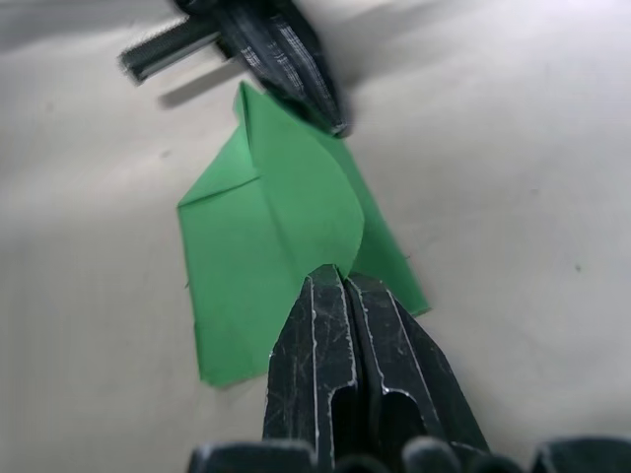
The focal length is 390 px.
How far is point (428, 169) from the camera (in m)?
0.128
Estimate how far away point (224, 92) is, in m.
0.173
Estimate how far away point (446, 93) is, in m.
0.144
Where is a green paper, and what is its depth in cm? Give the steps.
Position in the image: (281, 207)
Edge pixels: (185, 254), (365, 185)
Span in the image = √((365 − 185)² + (254 − 185)²) = 193 px
Real span ≈ 6.6 cm
Distance from the camera = focal length × real span / span in the image = 390 × 6.6 / 193 = 13.3 cm
